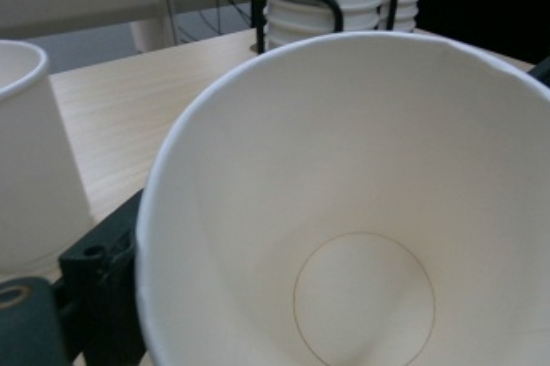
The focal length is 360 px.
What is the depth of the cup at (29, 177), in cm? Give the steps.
True span ≈ 12.7 cm
Edges: (29, 44), (29, 270)
Span in the image = 270 − 44 = 226 px
Depth = focal length × true span ÷ span in the image = 360 × 12.7 ÷ 226 = 20.2 cm
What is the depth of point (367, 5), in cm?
24.6
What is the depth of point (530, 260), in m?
0.07
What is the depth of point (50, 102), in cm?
18.3
